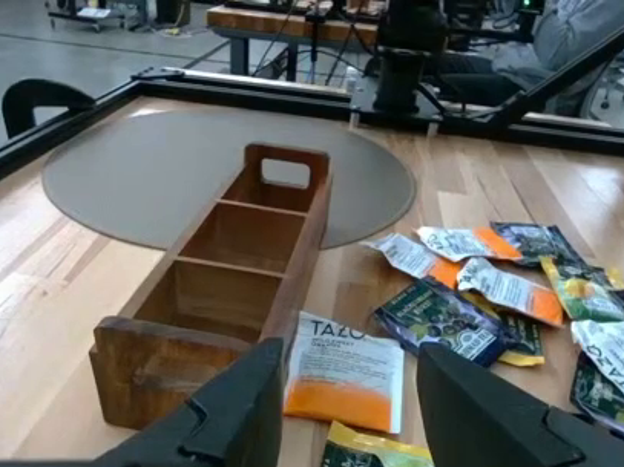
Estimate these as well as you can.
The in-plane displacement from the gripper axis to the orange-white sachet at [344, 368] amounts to 0.6 centimeters right and 9.8 centimeters down.
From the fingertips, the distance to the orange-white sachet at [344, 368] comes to 19.6 centimeters.
